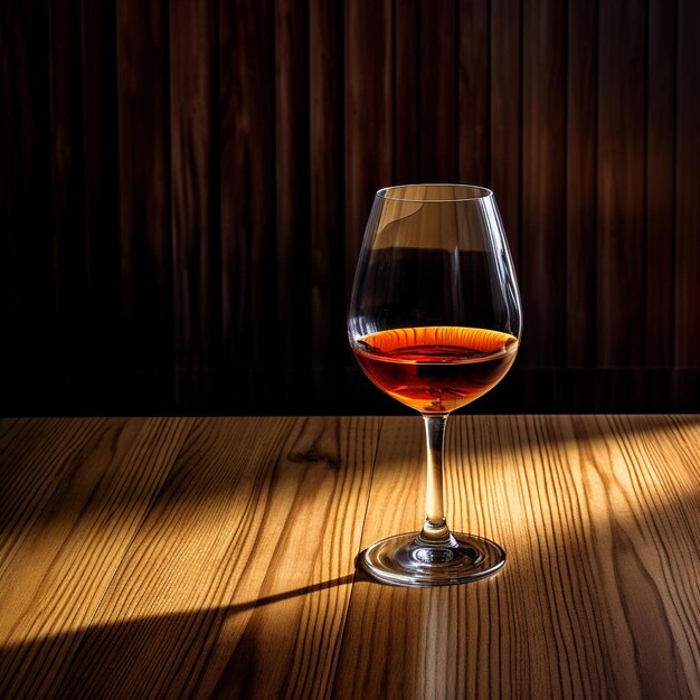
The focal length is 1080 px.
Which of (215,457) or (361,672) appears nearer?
(361,672)

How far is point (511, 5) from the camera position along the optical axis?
7.61ft

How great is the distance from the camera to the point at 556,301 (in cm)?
240

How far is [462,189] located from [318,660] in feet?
0.94

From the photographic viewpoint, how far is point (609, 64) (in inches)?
92.2

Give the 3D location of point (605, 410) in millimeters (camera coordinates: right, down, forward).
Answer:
(582, 139, 2459)

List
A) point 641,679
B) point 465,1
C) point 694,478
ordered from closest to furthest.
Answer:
point 641,679 < point 694,478 < point 465,1

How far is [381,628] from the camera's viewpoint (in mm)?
587

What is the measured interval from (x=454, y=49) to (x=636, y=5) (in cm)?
40

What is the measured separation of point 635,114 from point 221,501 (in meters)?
1.83

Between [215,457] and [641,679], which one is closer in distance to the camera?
[641,679]

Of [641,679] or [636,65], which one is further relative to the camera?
[636,65]

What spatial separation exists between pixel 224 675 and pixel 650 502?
0.36 meters

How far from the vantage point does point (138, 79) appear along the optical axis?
2346 millimetres

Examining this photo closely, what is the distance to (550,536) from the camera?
714mm

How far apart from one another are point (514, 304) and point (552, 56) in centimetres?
183

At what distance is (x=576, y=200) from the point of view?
237 centimetres

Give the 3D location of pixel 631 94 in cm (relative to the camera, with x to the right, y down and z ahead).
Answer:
(61, -56, 235)

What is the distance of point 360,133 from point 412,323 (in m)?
1.77

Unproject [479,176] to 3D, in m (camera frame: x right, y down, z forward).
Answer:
(0.28, -0.38, 2.37)

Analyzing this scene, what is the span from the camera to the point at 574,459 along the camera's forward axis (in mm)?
860

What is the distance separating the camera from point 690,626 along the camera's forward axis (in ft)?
1.92

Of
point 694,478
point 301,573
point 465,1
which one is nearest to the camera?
point 301,573
